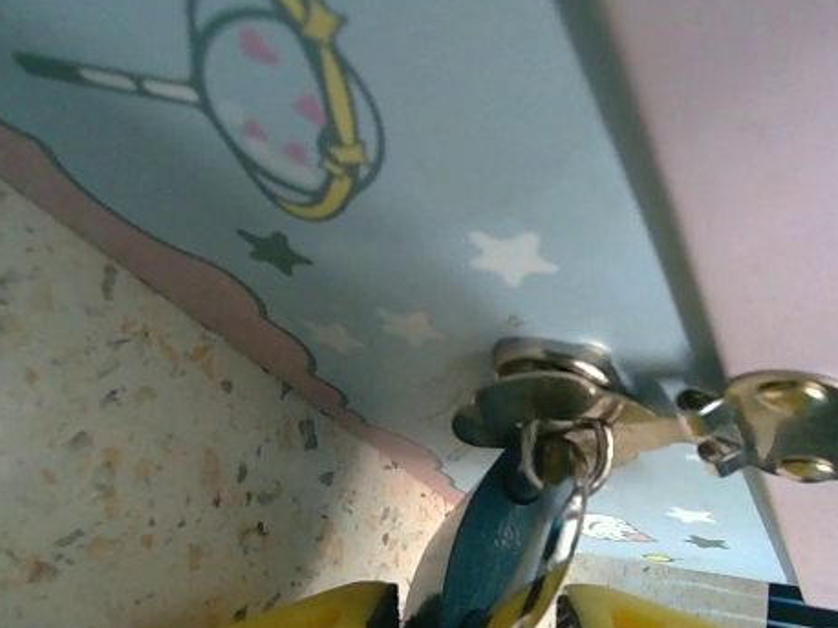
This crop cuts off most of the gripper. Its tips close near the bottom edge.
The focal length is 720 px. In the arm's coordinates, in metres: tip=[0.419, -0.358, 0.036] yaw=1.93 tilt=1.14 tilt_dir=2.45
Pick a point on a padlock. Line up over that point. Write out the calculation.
Padlock: at (498, 566)
Going straight down, the gripper lands at: (331, 590)
Gap right in the picture ≈ -0.013 m, after correcting for the viewing angle (in raw pixels, the point is right of the landing spot)
Gap up in the picture ≈ 0.011 m
Picture right, in the arm's axes = (cos(yaw), sin(yaw)) = (cos(1.93), sin(1.93)) = (-0.352, 0.936)
Picture up, in the arm's axes = (-sin(yaw), cos(yaw)) = (-0.936, -0.352)
Move = gap right * picture right + gap up * picture up = -0.013 * (-0.352, 0.936) + 0.011 * (-0.936, -0.352) = (-0.006, -0.016) m
New position = tip + move = (0.419, -0.358) + (-0.006, -0.016) = (0.413, -0.374) m
Length of the move = sqrt((-0.006)^2 + (-0.016)^2) = 0.017 m
Already lined up (within 0.02 m)? 0.017 < 0.02, so yes
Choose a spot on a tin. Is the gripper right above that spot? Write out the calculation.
Tin: at (427, 121)
Going straight down, the gripper lands at: (331, 590)
Gap right in the picture ≈ -0.044 m, after correcting for the viewing angle (in raw pixels, the point is right of the landing spot)
Gap up in the picture ≈ 0.048 m
Picture right, in the arm's axes = (cos(yaw), sin(yaw)) = (cos(1.93), sin(1.93)) = (-0.352, 0.936)
Picture up, in the arm's axes = (-sin(yaw), cos(yaw)) = (-0.936, -0.352)
Move = gap right * picture right + gap up * picture up = -0.044 * (-0.352, 0.936) + 0.048 * (-0.936, -0.352) = (-0.029, -0.058) m
New position = tip + move = (0.419, -0.358) + (-0.029, -0.058) = (0.390, -0.416) m
Length of the move = sqrt((-0.029)^2 + (-0.058)^2) = 0.065 m
Lined up (within 0.02 m)? 0.065 >= 0.02, so no
